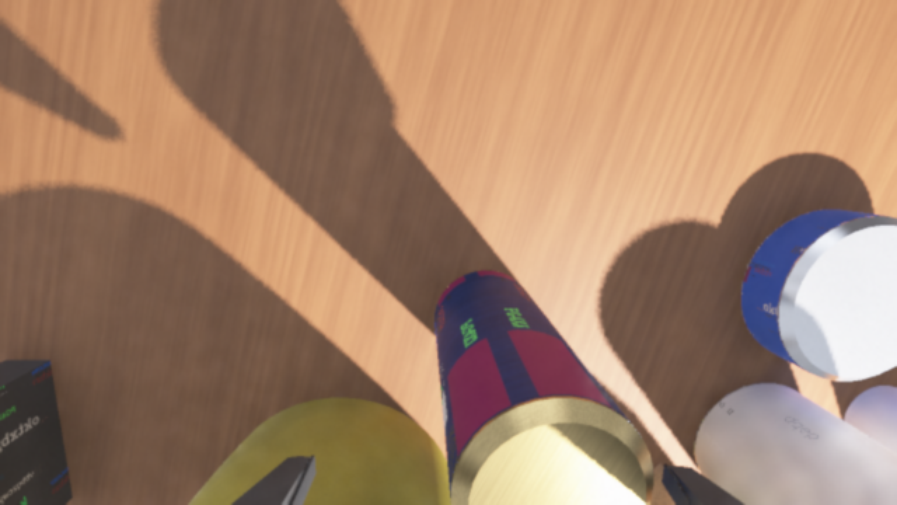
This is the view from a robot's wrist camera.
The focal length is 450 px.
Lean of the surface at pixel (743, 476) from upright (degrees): 0
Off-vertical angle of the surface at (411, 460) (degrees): 6
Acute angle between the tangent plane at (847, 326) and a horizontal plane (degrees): 0
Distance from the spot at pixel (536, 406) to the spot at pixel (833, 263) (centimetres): 19
